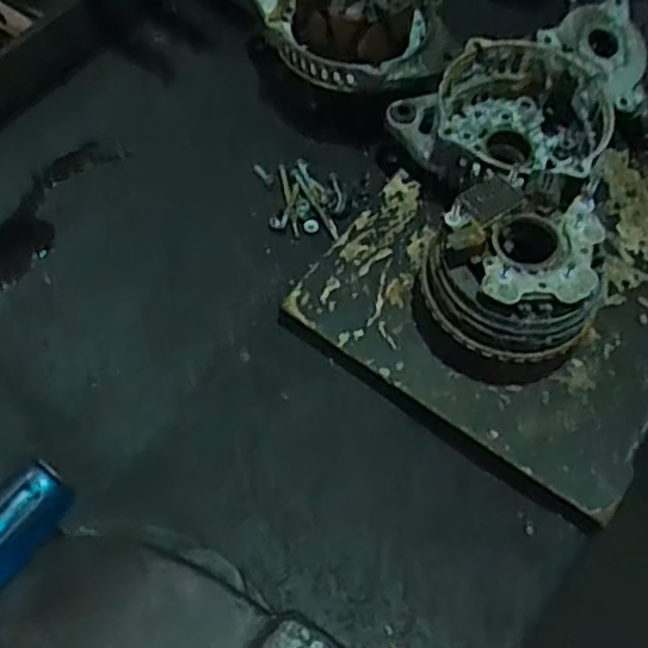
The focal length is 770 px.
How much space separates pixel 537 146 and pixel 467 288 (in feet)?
0.671

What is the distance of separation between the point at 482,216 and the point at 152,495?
289mm

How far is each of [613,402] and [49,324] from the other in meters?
0.428

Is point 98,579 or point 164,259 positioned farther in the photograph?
point 164,259

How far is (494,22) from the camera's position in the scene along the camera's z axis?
0.824 m

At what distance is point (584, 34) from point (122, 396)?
47.5cm

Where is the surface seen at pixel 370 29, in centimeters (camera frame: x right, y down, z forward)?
(3.6, -22.9, 59.2)

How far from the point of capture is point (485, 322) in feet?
1.656

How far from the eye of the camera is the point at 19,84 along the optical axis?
0.687 m

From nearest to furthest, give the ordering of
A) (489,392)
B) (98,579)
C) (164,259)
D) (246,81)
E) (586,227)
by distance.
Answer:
(98,579) → (586,227) → (489,392) → (164,259) → (246,81)

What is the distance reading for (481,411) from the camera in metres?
0.549

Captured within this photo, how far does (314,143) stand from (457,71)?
14.6 centimetres

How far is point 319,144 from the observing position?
27.20 inches

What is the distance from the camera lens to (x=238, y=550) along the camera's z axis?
1.672 ft

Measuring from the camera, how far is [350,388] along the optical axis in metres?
0.574

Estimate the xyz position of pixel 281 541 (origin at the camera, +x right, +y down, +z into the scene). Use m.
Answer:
(-0.029, 0.145, 0.517)

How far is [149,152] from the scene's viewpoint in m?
0.687

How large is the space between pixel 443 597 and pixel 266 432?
164 millimetres

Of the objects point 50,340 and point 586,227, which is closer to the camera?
point 586,227

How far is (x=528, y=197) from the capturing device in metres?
0.517

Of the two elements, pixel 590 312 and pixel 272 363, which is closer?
pixel 590 312

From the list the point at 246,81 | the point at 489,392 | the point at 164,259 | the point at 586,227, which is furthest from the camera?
the point at 246,81

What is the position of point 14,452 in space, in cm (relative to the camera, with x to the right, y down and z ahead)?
(-21.6, 9.0, 54.0)
